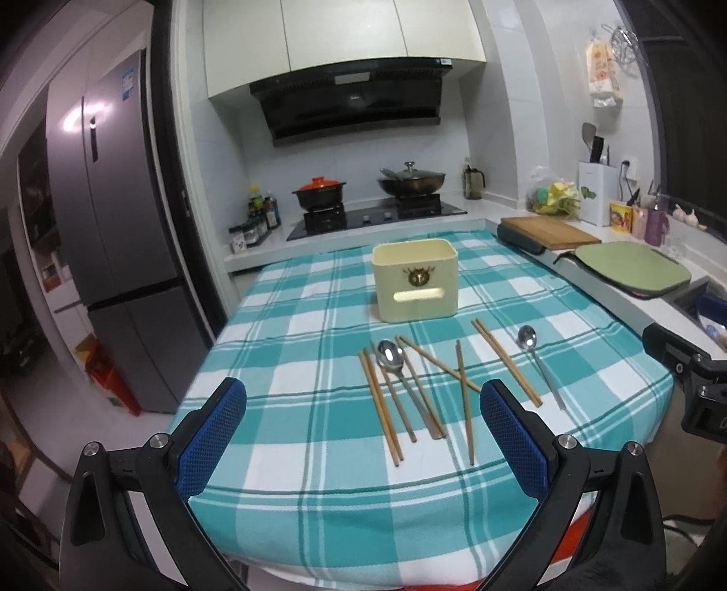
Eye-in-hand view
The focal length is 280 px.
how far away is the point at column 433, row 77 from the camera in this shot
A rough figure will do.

99 centimeters

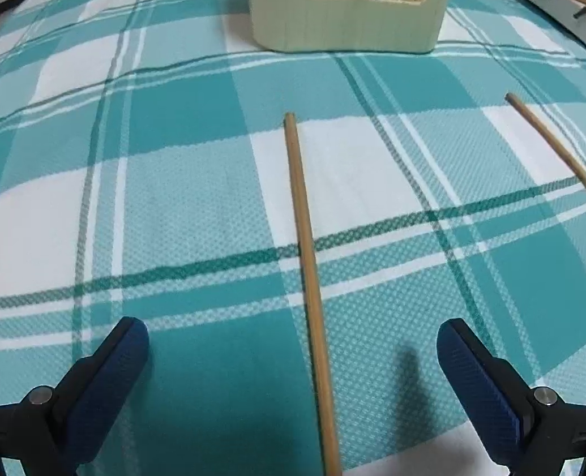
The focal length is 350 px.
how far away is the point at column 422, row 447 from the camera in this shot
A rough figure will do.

11 centimeters

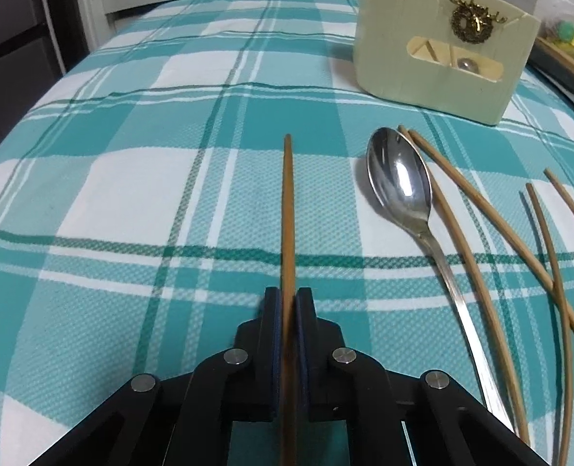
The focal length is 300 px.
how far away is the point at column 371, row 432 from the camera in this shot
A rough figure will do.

5 centimeters

